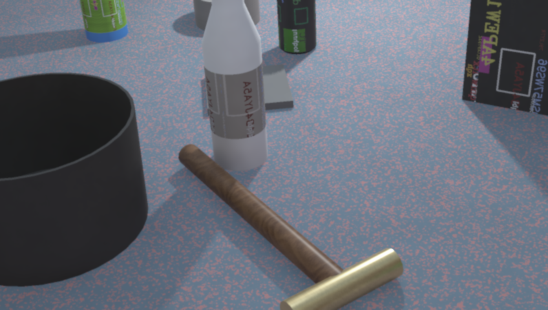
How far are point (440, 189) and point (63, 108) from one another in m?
0.400

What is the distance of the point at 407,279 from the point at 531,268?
0.109 m

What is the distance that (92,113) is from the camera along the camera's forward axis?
2.635 feet

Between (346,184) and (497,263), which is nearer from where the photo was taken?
(497,263)

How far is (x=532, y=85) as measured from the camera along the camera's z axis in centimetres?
88.5

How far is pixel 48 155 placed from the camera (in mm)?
835

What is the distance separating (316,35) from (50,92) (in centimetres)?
41.7

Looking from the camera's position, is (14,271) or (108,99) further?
(108,99)

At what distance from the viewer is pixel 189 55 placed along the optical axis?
1.087 meters

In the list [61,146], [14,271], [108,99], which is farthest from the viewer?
[61,146]

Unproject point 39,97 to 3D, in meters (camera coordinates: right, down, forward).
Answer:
(-0.243, -0.060, 0.801)

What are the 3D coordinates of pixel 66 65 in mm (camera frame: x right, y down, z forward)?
(-290, -125, 1079)

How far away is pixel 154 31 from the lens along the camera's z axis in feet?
3.828

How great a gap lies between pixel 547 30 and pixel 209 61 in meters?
0.374

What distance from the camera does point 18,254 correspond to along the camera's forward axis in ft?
2.181

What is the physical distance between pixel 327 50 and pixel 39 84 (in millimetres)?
432

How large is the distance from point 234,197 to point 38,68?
46.8cm

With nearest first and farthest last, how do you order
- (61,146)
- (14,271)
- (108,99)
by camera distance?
1. (14,271)
2. (108,99)
3. (61,146)

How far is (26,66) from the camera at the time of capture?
1084mm

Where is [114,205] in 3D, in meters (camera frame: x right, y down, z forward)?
(-0.143, 0.045, 0.691)

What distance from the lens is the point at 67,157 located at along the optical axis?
83.9 centimetres

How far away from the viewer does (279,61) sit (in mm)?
1056
